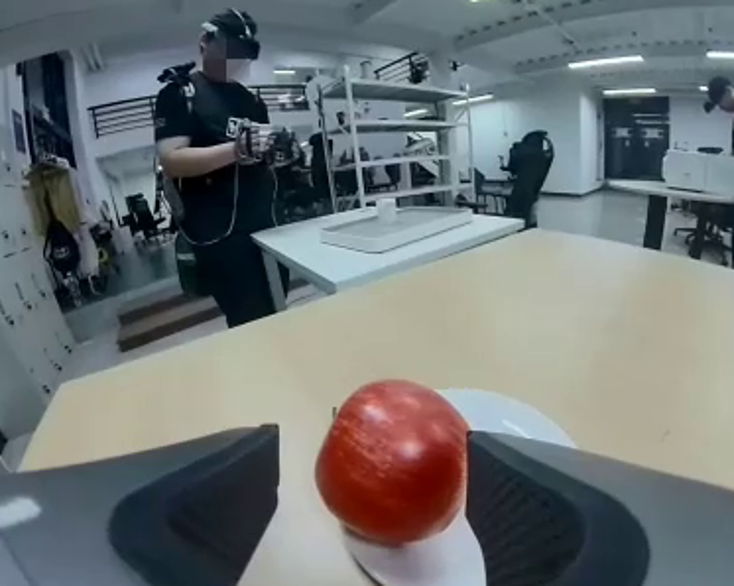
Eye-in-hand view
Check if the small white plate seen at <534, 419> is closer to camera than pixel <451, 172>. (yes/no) yes
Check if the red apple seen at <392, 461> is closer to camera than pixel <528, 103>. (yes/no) yes
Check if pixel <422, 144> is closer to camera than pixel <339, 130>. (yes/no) no
